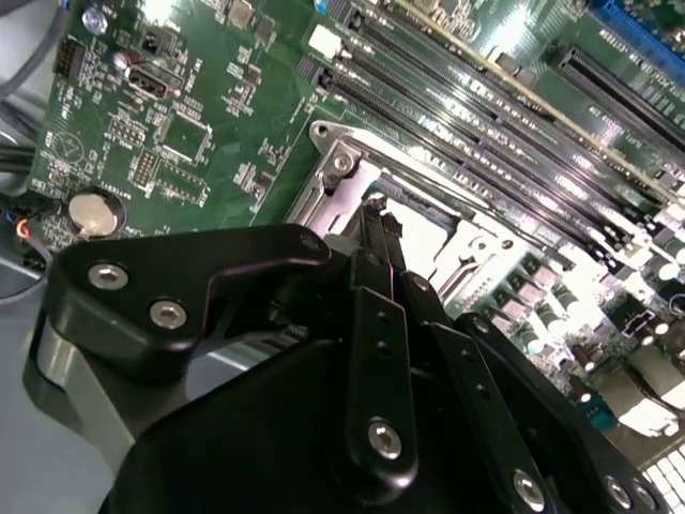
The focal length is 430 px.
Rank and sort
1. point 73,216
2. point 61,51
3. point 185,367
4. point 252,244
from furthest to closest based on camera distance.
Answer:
point 73,216 → point 61,51 → point 252,244 → point 185,367

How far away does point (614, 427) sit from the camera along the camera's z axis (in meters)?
0.222

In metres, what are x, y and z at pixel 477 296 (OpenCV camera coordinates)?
(0.065, 0.020, 0.200)

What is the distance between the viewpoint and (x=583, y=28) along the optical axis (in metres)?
0.147

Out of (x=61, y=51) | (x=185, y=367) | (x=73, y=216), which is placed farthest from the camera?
(x=73, y=216)

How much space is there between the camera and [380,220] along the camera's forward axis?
0.155m

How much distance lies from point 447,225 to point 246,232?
10.1 centimetres

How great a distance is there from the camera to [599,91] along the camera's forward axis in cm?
14.7

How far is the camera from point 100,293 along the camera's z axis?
69 millimetres

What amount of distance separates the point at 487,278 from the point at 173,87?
0.504 feet

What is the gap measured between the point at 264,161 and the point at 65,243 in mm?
102

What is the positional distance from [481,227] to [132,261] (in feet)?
0.467

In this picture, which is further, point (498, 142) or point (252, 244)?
point (498, 142)

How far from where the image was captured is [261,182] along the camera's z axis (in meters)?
0.174

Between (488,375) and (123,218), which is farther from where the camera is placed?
(123,218)

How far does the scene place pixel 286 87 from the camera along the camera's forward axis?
0.516ft

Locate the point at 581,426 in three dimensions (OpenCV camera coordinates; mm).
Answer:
(53, 38, 92)

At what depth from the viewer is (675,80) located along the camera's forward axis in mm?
155

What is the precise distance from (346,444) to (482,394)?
3.8 centimetres

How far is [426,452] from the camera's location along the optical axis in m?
0.074

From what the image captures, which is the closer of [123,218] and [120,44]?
[120,44]

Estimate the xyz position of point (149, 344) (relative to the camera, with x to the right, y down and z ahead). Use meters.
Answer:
(-0.030, 0.014, 0.066)

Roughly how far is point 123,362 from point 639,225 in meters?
0.184
